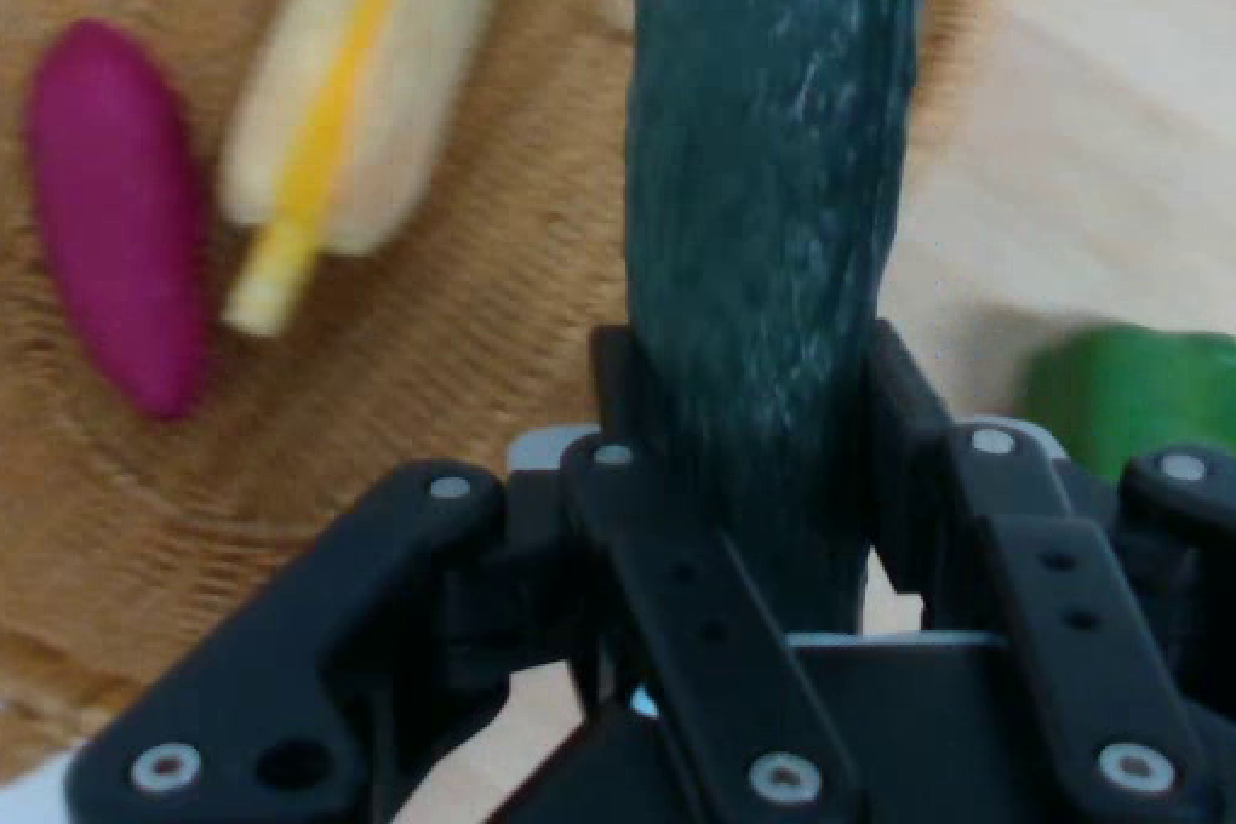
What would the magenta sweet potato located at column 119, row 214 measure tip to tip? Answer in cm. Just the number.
11.1
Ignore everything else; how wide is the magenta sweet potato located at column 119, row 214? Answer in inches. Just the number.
1.8
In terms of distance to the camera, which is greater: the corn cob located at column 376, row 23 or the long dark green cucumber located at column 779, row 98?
corn cob
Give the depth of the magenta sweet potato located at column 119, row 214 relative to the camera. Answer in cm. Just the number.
39.5
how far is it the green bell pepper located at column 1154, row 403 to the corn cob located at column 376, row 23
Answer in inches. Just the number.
8.2
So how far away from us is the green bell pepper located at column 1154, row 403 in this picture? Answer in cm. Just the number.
34.2
